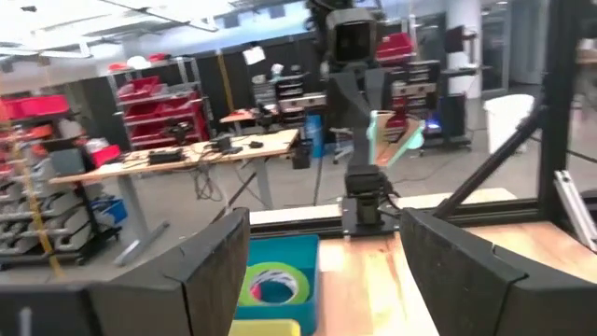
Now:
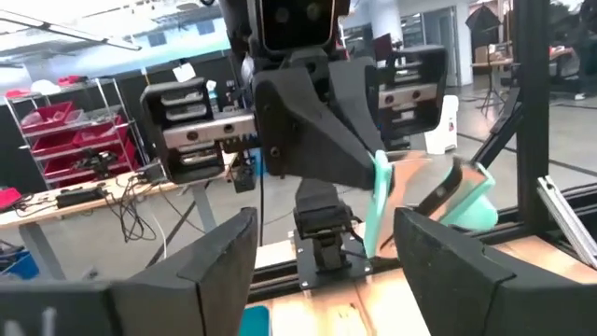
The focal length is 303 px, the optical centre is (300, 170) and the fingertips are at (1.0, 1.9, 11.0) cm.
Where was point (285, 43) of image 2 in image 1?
[345, 57]
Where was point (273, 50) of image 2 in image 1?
[339, 61]
